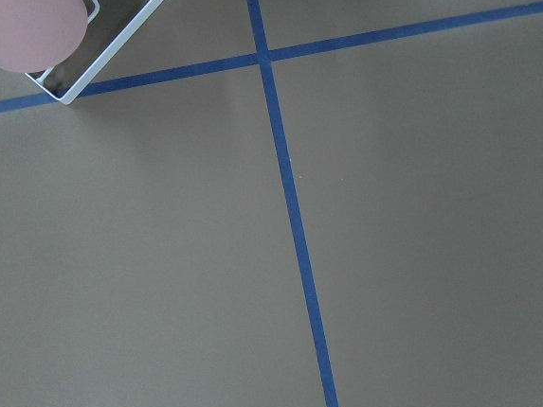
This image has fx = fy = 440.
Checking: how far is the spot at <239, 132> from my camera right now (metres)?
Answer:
0.38 metres.
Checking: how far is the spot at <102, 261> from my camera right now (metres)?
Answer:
0.38 metres.
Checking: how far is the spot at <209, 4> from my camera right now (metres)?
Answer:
0.39 metres.
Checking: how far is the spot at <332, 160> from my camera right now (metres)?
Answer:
0.38 metres.
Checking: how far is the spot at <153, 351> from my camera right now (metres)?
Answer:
0.37 metres.
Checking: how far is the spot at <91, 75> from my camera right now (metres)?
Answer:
0.38 metres.
